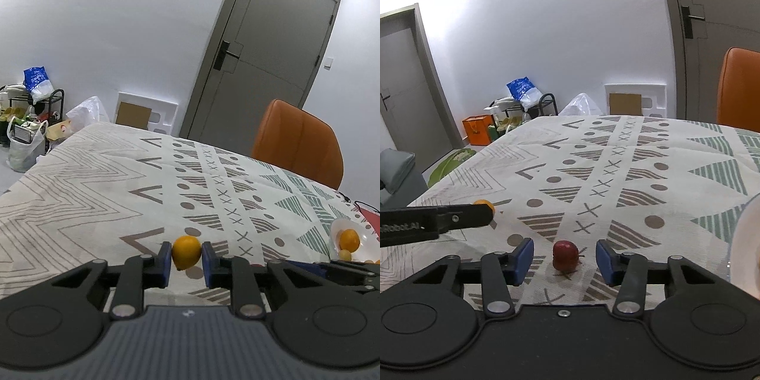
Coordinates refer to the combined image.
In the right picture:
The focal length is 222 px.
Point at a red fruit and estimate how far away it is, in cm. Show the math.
Position in the image: (566, 254)
Edges: (552, 257), (578, 258)
Size in the image = sqrt((578 - 552)^2 + (258 - 257)^2) = 26 px
Actual size ≈ 2.1 cm
Depth = focal length * actual size / size in the image = 222 * 2.1 / 26 = 17.9 cm
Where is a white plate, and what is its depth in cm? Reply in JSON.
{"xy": [747, 231], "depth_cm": 12.3}
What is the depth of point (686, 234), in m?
0.170
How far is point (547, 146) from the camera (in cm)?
36.1
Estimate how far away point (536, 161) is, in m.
0.328
